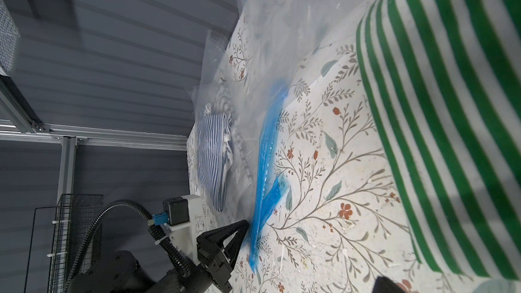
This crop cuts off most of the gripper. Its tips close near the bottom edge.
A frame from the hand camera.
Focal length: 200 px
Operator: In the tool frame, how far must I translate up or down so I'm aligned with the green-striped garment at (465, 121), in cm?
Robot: Go 6.6 centimetres up.
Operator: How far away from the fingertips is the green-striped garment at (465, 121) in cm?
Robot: It measures 11.3 centimetres.
